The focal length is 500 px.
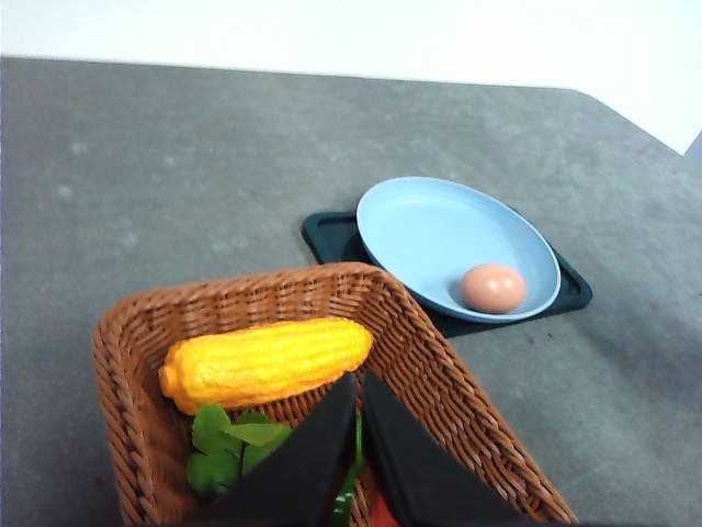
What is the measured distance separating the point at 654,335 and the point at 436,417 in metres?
0.312

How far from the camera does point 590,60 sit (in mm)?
1037

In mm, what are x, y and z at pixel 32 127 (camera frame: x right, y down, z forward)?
(-326, -132, 490)

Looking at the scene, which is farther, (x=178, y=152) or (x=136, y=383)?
(x=178, y=152)

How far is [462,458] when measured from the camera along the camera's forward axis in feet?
0.969

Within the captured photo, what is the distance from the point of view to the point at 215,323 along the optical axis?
31.7 cm

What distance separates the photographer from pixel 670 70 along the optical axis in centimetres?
116.1

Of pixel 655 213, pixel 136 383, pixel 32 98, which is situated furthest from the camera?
pixel 655 213

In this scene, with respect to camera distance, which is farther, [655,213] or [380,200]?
[655,213]

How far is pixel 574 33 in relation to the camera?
0.968 meters

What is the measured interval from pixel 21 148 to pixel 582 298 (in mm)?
557

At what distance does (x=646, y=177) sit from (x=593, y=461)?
0.611 m

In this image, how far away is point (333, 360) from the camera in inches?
12.32

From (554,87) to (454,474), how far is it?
1127 millimetres

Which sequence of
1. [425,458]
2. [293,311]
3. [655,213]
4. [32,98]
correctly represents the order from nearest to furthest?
[425,458] < [293,311] < [32,98] < [655,213]

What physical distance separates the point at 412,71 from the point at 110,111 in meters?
0.510

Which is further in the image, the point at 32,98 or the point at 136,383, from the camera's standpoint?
the point at 32,98

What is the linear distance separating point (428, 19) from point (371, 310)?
0.626m

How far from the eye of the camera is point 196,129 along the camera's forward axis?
568mm

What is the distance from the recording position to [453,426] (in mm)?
303

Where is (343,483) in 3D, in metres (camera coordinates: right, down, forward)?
(-0.004, 0.042, 0.096)

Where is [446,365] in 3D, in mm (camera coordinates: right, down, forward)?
(51, 64, 313)

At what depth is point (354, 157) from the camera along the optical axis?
0.616m
